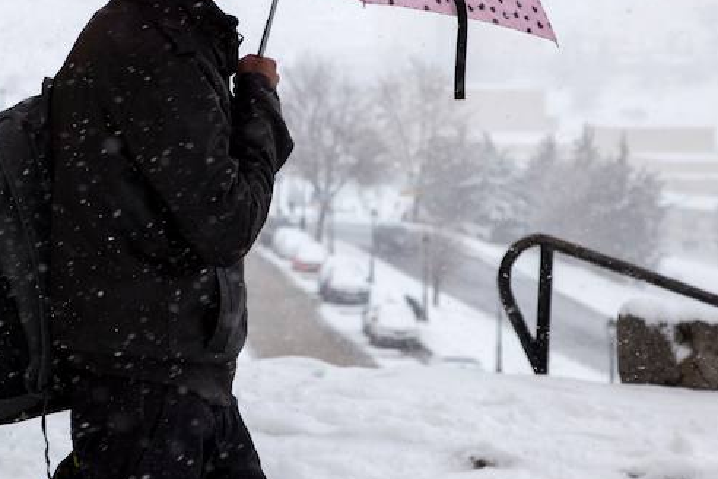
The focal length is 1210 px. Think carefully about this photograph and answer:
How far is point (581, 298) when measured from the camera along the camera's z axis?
4801 centimetres

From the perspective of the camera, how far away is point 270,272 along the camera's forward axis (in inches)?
1526

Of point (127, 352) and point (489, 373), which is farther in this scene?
point (489, 373)

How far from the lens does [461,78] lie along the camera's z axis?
2220mm

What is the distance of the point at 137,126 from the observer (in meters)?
1.89

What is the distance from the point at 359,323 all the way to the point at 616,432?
2584 cm

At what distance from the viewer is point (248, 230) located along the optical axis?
76.0 inches

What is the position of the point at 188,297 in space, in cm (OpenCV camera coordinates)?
(-28, 9, 197)

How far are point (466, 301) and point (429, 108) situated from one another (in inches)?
562

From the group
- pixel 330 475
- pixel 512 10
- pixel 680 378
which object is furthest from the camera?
pixel 680 378

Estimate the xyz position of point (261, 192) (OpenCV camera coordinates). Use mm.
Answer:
(-157, -77, 1957)

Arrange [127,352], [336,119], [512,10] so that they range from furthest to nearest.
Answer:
[336,119]
[512,10]
[127,352]

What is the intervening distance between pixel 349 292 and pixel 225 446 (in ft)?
99.7

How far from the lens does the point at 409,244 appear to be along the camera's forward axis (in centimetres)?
5554

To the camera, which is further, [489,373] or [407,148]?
[407,148]

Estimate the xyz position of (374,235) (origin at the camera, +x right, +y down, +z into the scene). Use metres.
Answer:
(0.63, -0.16, 51.12)

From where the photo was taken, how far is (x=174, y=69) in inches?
75.3

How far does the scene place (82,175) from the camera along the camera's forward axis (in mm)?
1923

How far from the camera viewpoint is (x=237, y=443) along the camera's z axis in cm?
215

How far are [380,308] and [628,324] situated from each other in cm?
2303

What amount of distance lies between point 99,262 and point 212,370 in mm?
271

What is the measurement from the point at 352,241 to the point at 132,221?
54.7m

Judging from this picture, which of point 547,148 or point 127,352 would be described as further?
point 547,148
